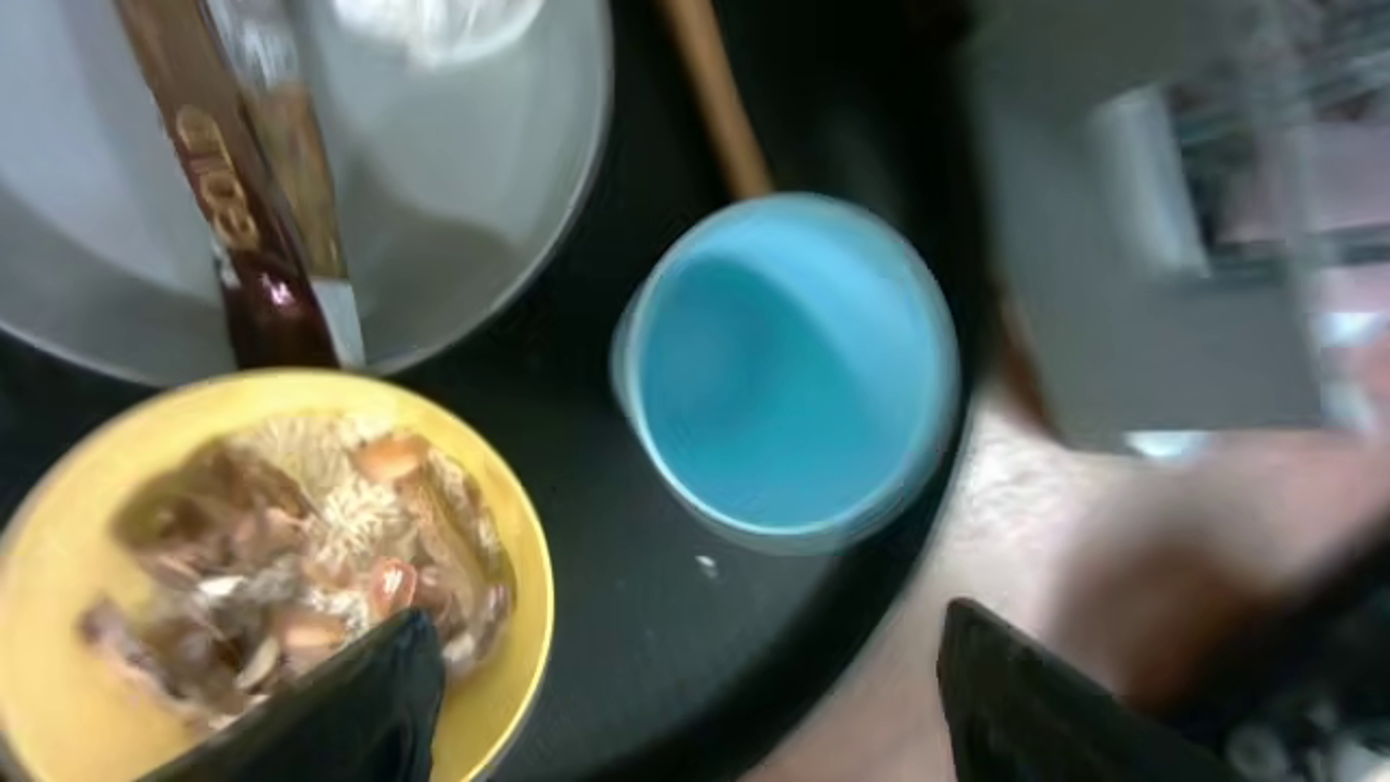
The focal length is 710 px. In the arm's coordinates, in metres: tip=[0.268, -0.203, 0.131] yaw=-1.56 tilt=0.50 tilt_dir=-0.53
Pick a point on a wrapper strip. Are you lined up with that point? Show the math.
Wrapper strip: pixel (218, 177)
Where the gripper would land: (575, 479)
Gap right in the picture: about -0.092 m
Gap up in the picture: about 0.083 m
Picture right, in the arm's axes = (cos(yaw), sin(yaw)) = (cos(-1.56), sin(-1.56)) = (0.011, -1.000)
Picture up, in the arm's axes = (-sin(yaw), cos(yaw)) = (1.000, 0.011)
Move = gap right * picture right + gap up * picture up = -0.092 * (0.011, -1.000) + 0.083 * (1.000, 0.011) = (0.082, 0.093) m
New position = tip + move = (0.268, -0.203) + (0.082, 0.093) = (0.350, -0.110) m
Distance to move = sqrt(0.082^2 + 0.093^2) = 0.124 m
Lined up (within 0.02 m)? 0.124 >= 0.02, so no
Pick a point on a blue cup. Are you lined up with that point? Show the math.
Blue cup: pixel (787, 357)
Where the gripper would land: (575, 479)
Gap right in the picture: about 0.059 m
Gap up in the picture: about 0.040 m
Picture right, in the arm's axes = (cos(yaw), sin(yaw)) = (cos(-1.56), sin(-1.56)) = (0.011, -1.000)
Picture up, in the arm's axes = (-sin(yaw), cos(yaw)) = (1.000, 0.011)
Move = gap right * picture right + gap up * picture up = 0.059 * (0.011, -1.000) + 0.040 * (1.000, 0.011) = (0.041, -0.059) m
New position = tip + move = (0.268, -0.203) + (0.041, -0.059) = (0.309, -0.262) m
Distance to move = sqrt(0.041^2 + (-0.059)^2) = 0.072 m
Lined up (within 0.02 m)? 0.072 >= 0.02, so no
